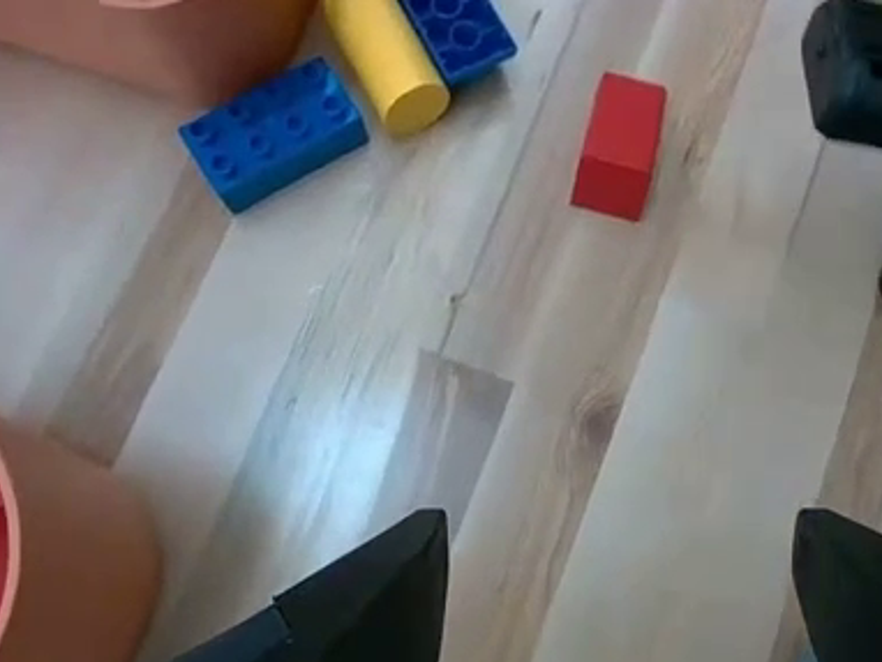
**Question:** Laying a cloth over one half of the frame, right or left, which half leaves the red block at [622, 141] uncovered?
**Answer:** left

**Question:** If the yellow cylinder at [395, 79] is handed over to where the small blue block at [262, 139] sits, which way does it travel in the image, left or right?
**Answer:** left

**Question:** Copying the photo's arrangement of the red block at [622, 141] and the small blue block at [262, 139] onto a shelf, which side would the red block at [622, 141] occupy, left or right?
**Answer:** right

